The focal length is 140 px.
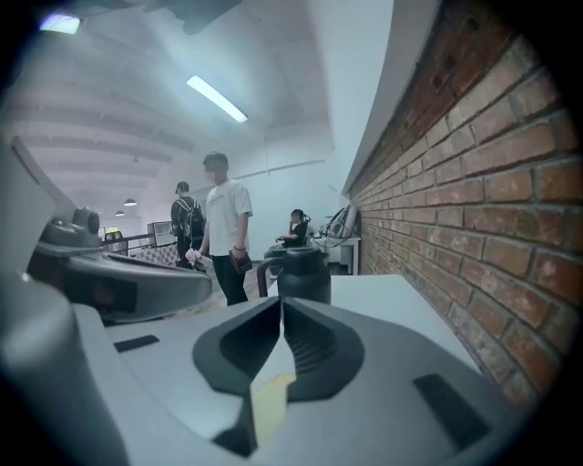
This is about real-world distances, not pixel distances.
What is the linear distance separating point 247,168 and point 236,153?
56.9 centimetres

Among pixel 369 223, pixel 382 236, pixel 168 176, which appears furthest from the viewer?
pixel 168 176

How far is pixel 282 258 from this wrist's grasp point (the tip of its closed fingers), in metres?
0.212

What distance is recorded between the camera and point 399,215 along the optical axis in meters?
0.575

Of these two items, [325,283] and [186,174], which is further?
[186,174]

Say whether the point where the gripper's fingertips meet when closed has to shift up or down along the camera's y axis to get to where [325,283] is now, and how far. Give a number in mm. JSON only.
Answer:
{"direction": "down", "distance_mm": 60}

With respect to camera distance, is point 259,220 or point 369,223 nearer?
point 369,223

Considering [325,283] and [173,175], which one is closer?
[325,283]

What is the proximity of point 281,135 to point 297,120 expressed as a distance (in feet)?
1.610

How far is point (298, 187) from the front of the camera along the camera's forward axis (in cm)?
277.1

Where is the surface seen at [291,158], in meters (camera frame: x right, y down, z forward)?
(0.062, -1.568, 2.743)

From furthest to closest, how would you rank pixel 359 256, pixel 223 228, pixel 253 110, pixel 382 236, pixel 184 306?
pixel 253 110 > pixel 359 256 > pixel 223 228 > pixel 382 236 > pixel 184 306

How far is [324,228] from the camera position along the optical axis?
5.779 ft

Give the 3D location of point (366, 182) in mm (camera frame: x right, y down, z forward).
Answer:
(727, -459, 1135)

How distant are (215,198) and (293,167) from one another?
214.5cm

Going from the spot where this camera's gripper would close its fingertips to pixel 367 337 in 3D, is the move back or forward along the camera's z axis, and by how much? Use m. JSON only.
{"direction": "back", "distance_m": 0.055}

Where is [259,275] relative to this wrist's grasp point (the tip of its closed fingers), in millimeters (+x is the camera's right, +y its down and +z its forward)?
(-63, 53, 215)

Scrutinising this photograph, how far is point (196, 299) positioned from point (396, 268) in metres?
0.835

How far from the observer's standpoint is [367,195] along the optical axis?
1.155m

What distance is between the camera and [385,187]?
2.341 feet

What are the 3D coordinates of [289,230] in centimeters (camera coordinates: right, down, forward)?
(2.1, -2.3, 276.3)

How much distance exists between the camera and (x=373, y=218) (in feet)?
3.451

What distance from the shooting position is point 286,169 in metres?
2.804

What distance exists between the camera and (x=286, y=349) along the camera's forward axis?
0.869ft

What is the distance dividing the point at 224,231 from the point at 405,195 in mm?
1169

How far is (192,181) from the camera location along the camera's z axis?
3.468 meters

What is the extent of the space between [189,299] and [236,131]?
12.740ft
